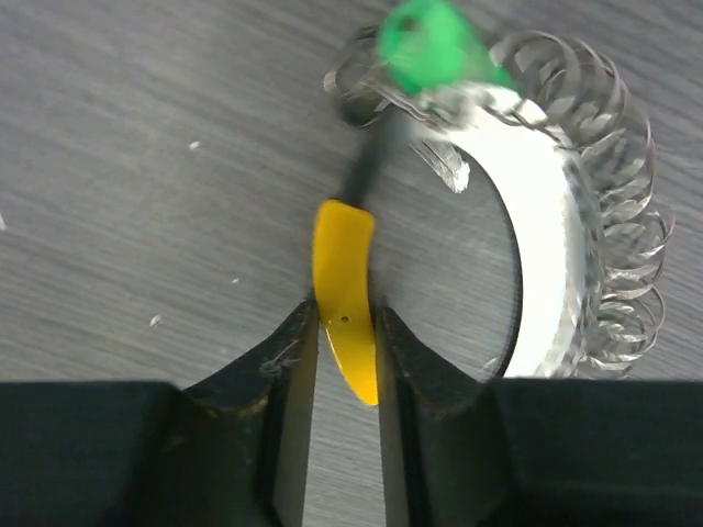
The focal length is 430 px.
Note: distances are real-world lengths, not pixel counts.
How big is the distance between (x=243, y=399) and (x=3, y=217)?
0.390 ft

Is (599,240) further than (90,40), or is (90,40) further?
(599,240)

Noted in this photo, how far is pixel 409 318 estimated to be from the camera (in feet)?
0.498

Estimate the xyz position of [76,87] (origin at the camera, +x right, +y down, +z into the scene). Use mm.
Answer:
(-76, -49, 118)

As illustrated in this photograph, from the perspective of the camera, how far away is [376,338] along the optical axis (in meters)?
0.136

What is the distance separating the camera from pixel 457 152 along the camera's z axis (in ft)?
0.414

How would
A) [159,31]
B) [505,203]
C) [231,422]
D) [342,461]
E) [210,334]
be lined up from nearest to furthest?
[231,422]
[159,31]
[505,203]
[210,334]
[342,461]

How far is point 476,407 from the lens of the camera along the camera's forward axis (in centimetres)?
4.0

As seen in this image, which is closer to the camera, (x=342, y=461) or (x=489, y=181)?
(x=489, y=181)

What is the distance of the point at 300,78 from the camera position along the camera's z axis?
0.384ft

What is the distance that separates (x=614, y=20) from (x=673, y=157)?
0.148ft

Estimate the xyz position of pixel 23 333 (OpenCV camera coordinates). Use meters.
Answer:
(-0.119, 0.025, 0.154)

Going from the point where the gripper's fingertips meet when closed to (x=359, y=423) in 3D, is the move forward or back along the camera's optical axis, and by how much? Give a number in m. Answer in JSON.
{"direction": "forward", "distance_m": 0.025}

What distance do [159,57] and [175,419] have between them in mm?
109

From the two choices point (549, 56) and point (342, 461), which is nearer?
point (549, 56)

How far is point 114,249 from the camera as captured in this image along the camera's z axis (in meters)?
0.139

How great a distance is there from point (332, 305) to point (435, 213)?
1.79 inches

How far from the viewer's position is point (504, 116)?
0.118 metres

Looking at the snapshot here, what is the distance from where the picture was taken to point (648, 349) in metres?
0.159

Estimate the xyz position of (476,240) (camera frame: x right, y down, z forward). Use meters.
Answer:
(0.040, -0.008, 0.139)

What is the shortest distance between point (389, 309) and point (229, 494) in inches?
3.52

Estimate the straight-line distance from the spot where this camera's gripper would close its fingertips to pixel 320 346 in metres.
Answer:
0.017

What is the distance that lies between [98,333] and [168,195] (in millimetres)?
62

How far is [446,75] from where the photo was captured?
112mm

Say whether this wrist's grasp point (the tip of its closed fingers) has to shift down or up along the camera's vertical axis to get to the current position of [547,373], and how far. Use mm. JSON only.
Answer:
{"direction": "down", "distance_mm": 23}

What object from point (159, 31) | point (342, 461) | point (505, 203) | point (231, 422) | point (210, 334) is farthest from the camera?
point (342, 461)

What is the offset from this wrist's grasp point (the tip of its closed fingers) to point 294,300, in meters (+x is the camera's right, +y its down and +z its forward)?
(-0.017, -0.005, -0.001)
